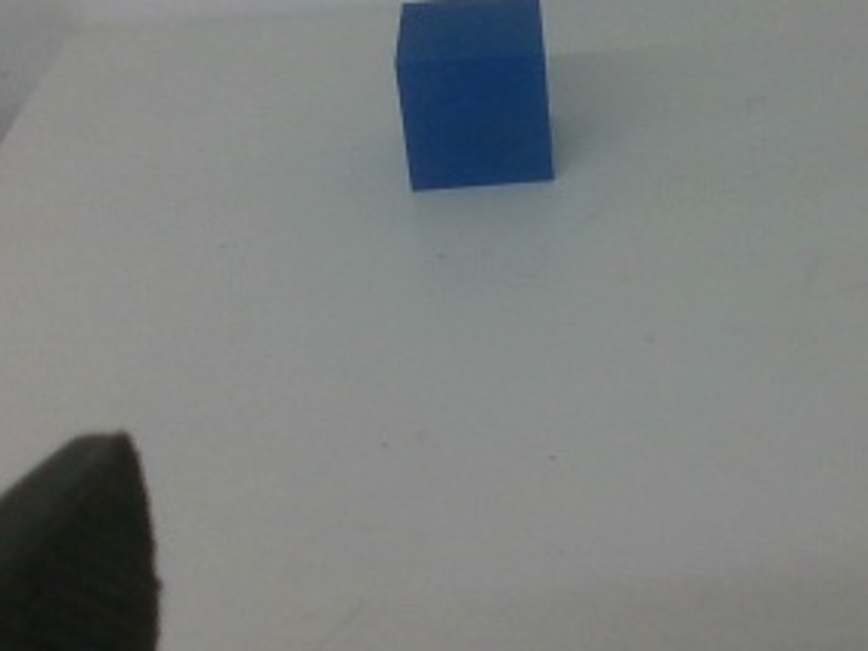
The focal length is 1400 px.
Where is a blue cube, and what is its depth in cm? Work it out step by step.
Position in the image: (475, 91)
Opposite edges: (401, 98), (546, 86)
Size in the image = √((546 − 401)² + (98 − 86)²) = 145 px
Actual size ≈ 4.9 cm
Depth = focal length × actual size ÷ size in the image = 1400 × 4.9 ÷ 145 = 47.3 cm
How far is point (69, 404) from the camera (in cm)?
40.3
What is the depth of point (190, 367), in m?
0.414
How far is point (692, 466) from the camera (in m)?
0.362
